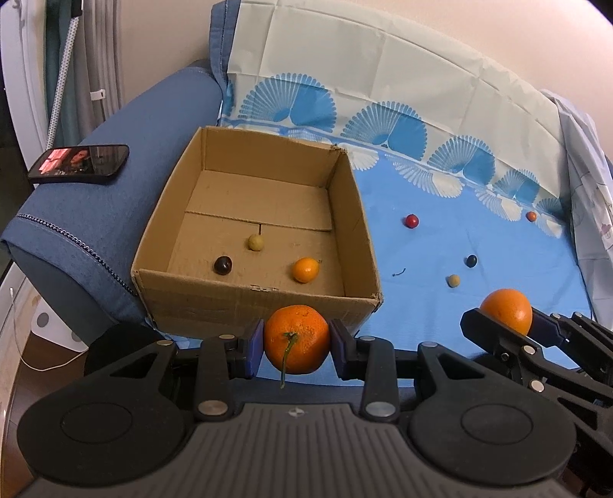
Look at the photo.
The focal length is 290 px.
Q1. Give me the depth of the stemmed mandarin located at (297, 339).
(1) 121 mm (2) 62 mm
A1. (1)

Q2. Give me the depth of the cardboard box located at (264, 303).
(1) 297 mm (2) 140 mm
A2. (1)

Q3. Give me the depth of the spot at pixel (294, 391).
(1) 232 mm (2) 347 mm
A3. (2)

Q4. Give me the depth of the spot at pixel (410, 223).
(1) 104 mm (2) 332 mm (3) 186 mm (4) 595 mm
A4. (4)

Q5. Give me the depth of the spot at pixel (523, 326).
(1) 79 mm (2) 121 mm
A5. (2)

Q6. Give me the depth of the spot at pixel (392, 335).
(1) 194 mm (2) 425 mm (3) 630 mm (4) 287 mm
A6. (2)

